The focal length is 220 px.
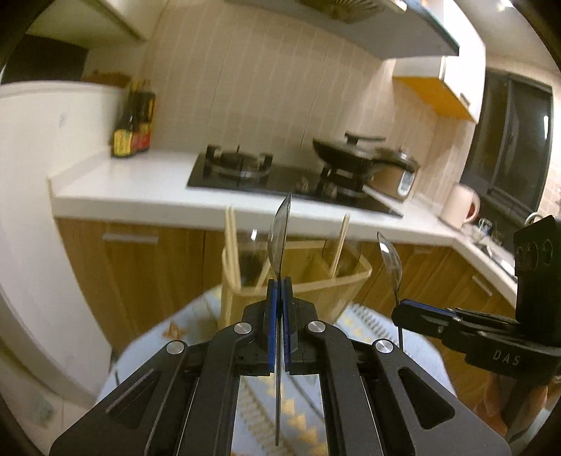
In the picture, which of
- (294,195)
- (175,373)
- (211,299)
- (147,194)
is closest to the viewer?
(175,373)

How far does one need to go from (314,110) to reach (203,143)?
54.2cm

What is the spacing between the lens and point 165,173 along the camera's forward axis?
1.693ft

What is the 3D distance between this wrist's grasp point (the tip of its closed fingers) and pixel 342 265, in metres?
0.200

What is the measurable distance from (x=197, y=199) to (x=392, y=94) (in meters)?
1.214

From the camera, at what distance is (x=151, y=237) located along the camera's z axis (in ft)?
1.333

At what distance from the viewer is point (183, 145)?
829 millimetres

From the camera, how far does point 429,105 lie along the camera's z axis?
1.010 metres

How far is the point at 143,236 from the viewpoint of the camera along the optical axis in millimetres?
399

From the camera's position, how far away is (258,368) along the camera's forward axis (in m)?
0.066

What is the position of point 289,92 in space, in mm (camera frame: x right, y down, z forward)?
(43, -640, 831)

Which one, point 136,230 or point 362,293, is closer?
point 136,230

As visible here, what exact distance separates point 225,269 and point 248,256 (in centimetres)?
4.4

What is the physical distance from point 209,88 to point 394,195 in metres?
1.010

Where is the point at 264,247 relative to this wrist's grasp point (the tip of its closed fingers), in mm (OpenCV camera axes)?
(-19, -18, 134)

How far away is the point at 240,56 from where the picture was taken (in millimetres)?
685

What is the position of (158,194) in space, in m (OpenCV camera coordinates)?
(-0.253, -0.080, 0.392)

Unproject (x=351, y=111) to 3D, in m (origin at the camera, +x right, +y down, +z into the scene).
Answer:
(0.372, -0.630, 0.950)

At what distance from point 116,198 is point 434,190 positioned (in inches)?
64.74

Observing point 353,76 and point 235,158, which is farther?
point 353,76

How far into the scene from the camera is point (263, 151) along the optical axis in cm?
95.3

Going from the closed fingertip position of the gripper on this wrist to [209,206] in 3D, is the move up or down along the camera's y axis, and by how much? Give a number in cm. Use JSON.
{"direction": "up", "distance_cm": 8.6}

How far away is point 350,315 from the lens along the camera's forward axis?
38.3cm

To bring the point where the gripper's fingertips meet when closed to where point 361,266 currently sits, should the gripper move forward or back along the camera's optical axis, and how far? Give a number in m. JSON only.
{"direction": "forward", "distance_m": 0.155}

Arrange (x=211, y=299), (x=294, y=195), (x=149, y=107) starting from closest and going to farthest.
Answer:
(x=211, y=299) → (x=294, y=195) → (x=149, y=107)

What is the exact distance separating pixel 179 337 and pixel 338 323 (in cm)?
27.3
